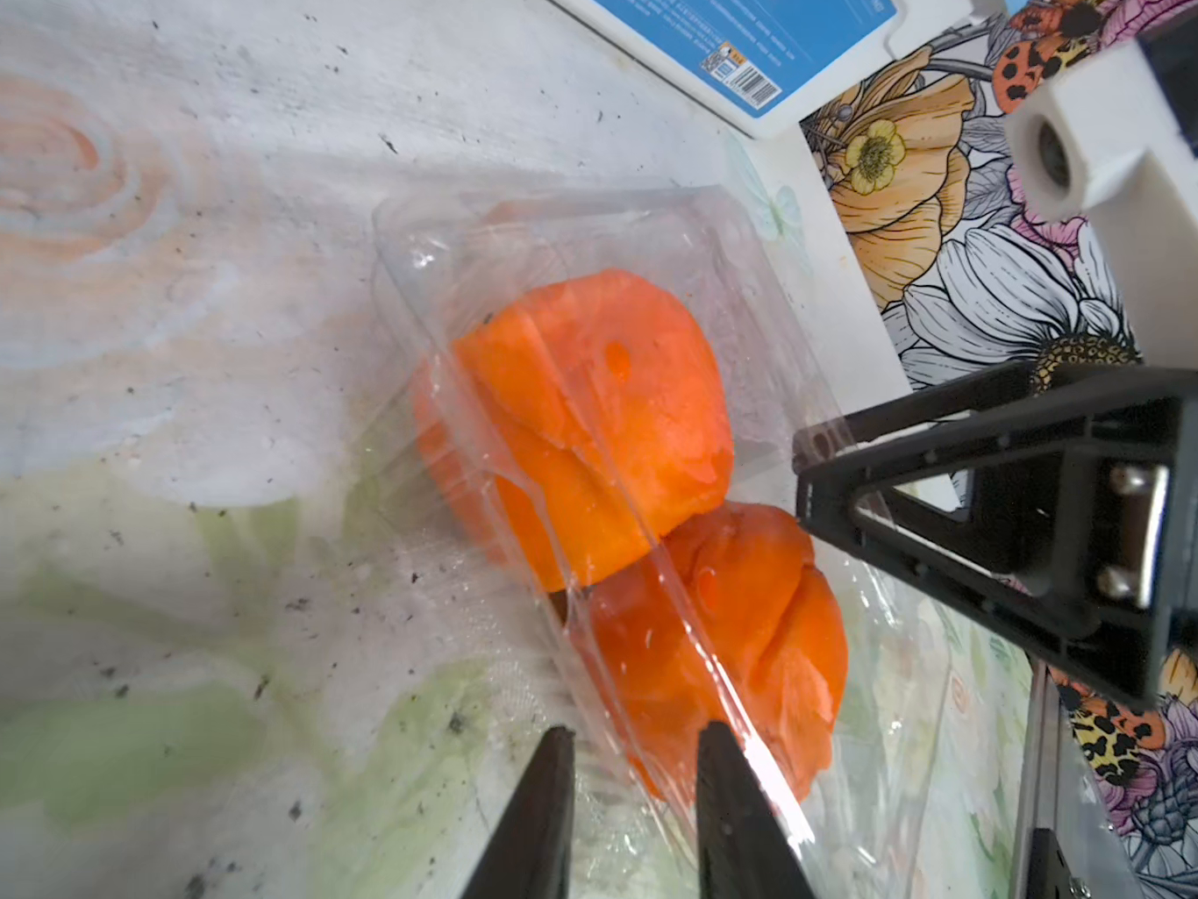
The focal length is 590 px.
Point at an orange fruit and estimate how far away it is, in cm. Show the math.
Pixel: (593, 369)
Opposite edges: (561, 283), (645, 553)
Span in pixels = √((645 − 561)² + (553 − 283)²) = 283 px
Real span ≈ 6.0 cm
Distance from the camera = focal length × real span ÷ span in pixels = 590 × 6.0 ÷ 283 = 12.5 cm
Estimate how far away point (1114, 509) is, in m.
0.128
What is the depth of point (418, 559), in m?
0.144
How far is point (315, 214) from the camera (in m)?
0.153
